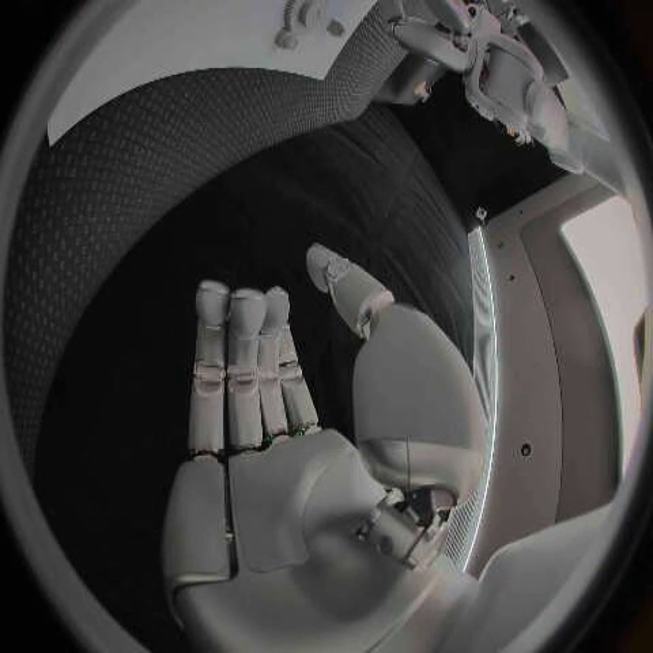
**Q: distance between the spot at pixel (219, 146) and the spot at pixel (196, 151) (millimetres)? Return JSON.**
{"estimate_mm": 41}

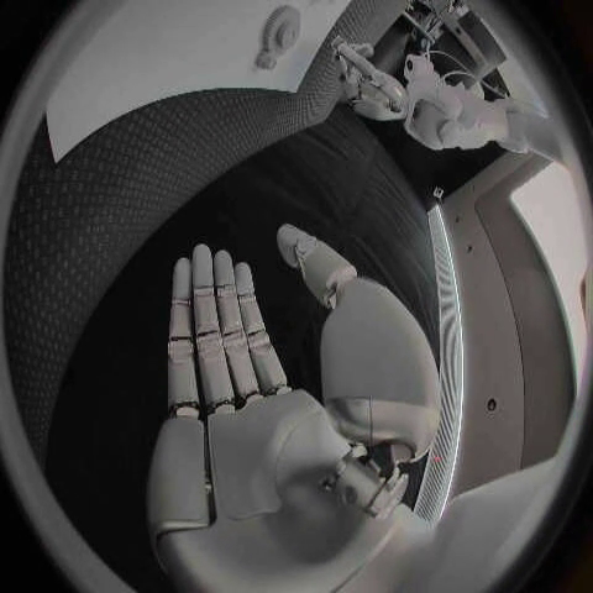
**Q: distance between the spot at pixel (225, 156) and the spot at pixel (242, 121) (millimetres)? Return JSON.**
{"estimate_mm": 57}

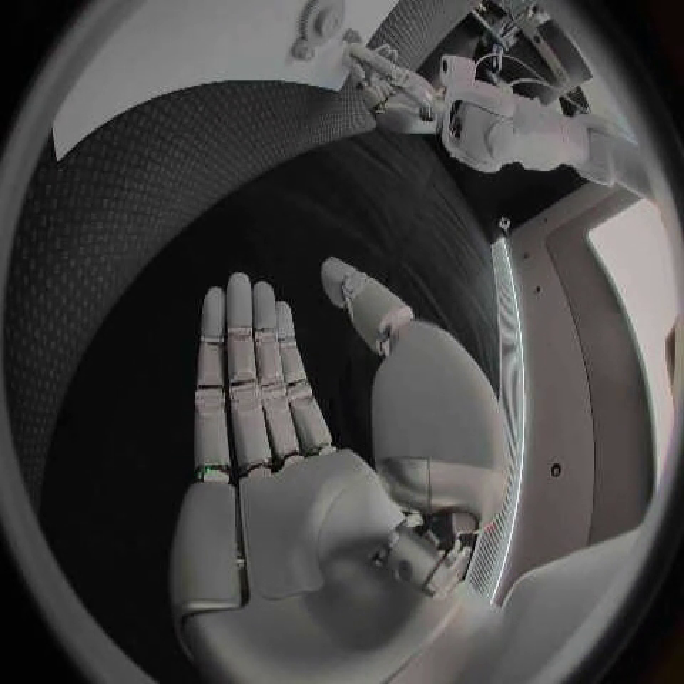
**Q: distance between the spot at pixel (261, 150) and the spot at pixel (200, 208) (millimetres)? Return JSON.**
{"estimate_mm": 116}

